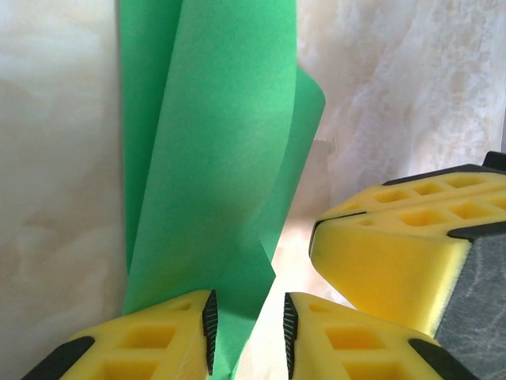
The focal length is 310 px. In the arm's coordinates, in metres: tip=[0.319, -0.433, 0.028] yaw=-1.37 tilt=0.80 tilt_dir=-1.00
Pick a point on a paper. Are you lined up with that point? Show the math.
Paper: at (213, 157)
Spot straight below the gripper: (248, 305)
Offset right in the picture ≈ -0.015 m
Offset up in the picture ≈ 0.045 m
Picture right, in the arm's axes = (cos(yaw), sin(yaw)) = (cos(-1.37), sin(-1.37)) = (0.199, -0.980)
Picture up, in the arm's axes = (-sin(yaw), cos(yaw)) = (0.980, 0.199)
Move = offset right · picture right + offset up · picture up = -0.015 · (0.199, -0.980) + 0.045 · (0.980, 0.199) = (0.041, 0.024) m
Target = tip + move = (0.319, -0.433) + (0.041, 0.024) = (0.360, -0.409) m
Distance to move = √(0.041² + 0.024²) = 0.048 m
Lined up (within 0.02 m)? 0.048 ≥ 0.02, so no
